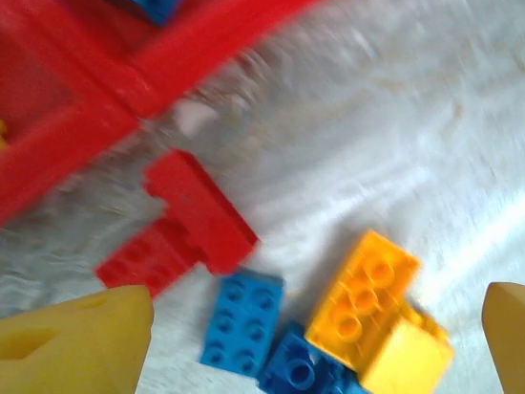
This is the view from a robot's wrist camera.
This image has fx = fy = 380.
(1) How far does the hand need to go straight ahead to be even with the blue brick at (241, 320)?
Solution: Around 6.7 centimeters
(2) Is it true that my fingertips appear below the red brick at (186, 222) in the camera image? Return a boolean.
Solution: True
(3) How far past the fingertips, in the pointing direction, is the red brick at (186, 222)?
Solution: Around 7.8 centimeters
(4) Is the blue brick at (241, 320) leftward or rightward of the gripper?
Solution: Left
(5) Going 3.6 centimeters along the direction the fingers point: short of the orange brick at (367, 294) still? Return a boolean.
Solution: True
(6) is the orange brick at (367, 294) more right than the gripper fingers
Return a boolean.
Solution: True
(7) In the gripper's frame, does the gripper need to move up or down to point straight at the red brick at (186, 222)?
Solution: Down
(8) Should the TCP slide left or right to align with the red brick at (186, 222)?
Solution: Left
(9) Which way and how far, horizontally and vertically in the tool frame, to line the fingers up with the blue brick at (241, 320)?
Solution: Left 3.7 centimeters, down 8.1 centimeters
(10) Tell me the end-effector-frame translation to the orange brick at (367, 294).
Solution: Right 2.7 centimeters, down 6.9 centimeters, forward 7.5 centimeters
